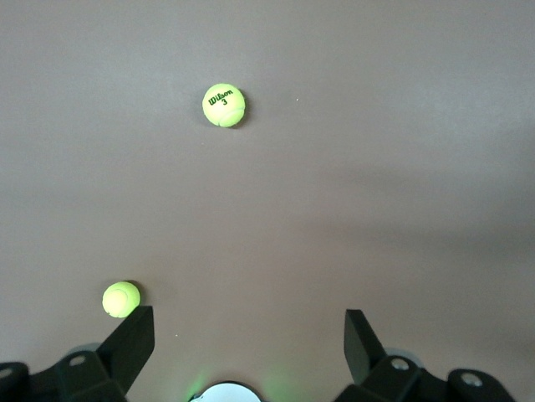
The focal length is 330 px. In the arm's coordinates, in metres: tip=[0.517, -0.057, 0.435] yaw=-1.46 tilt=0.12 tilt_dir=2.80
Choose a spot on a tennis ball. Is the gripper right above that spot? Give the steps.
Tennis ball: at (223, 102)
Where the gripper would land: (277, 191)
Gap right in the picture ≈ -0.079 m
Gap up in the picture ≈ 0.152 m
Picture right, in the arm's axes = (cos(yaw), sin(yaw)) = (cos(-1.46), sin(-1.46)) = (0.111, -0.994)
Picture up, in the arm's axes = (-sin(yaw), cos(yaw)) = (0.994, 0.111)
Move = gap right · picture right + gap up · picture up = -0.079 · (0.111, -0.994) + 0.152 · (0.994, 0.111) = (0.142, 0.095) m
New position = tip + move = (0.517, -0.057) + (0.142, 0.095) = (0.659, 0.038) m
Length of the move = √(0.142² + 0.095²) = 0.171 m
Lined up (within 0.02 m)? 0.171 ≥ 0.02, so no
